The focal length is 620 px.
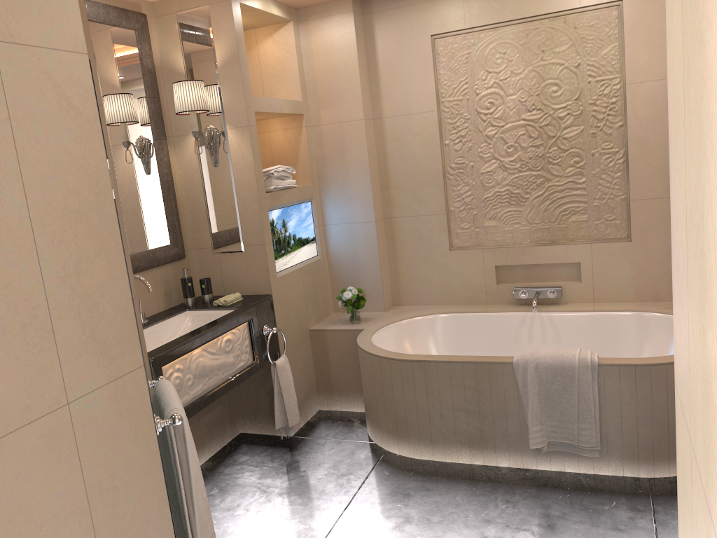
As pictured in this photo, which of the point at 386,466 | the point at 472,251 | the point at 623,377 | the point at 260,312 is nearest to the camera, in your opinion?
the point at 623,377

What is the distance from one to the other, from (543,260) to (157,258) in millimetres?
2243

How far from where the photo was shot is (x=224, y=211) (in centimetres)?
347

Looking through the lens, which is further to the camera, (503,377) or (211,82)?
(211,82)

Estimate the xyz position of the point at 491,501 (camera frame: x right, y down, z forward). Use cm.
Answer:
(59, 102, 273)

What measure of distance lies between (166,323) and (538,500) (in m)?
1.97

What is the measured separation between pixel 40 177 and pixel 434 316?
9.96ft

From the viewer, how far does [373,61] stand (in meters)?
3.92

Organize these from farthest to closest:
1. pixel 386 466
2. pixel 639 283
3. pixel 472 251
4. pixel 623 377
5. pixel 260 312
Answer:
pixel 472 251 > pixel 639 283 > pixel 260 312 > pixel 386 466 > pixel 623 377

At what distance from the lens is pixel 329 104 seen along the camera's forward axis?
154 inches

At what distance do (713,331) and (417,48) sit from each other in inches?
140

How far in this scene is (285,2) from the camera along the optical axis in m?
3.69

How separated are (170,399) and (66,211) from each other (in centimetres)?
72

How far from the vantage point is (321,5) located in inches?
150

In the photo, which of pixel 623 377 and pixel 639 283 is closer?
pixel 623 377

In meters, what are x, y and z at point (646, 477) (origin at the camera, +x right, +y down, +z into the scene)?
(1.29, 0.93, 2.78)

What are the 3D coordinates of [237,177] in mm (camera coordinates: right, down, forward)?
(-661, -500, 3396)

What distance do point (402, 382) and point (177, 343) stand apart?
113cm

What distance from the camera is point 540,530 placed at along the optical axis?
98.0 inches

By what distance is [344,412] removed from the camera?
12.7 feet

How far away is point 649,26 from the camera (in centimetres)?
333

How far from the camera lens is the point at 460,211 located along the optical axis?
3935 millimetres
